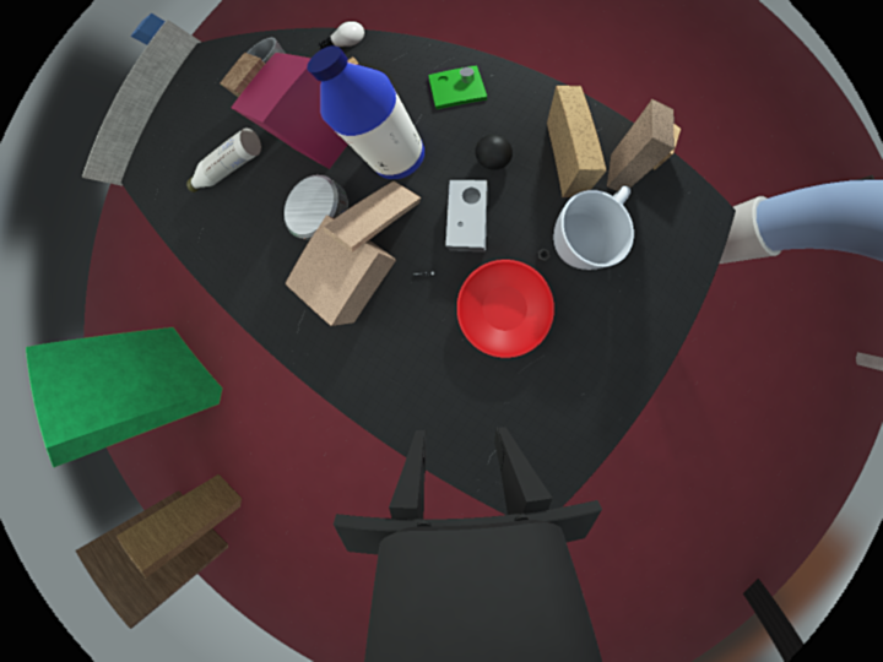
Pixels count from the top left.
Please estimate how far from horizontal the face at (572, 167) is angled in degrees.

90°

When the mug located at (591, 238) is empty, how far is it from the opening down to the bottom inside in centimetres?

6.0 centimeters

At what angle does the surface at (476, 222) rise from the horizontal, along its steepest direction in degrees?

0°

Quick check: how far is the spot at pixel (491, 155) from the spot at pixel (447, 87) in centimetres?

14.5 centimeters

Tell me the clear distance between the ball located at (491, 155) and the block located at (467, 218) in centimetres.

2.1 centimeters

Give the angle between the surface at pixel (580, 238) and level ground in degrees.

0°

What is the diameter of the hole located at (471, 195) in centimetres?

2.0 centimeters

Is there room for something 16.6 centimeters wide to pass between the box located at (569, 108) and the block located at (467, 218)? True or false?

False

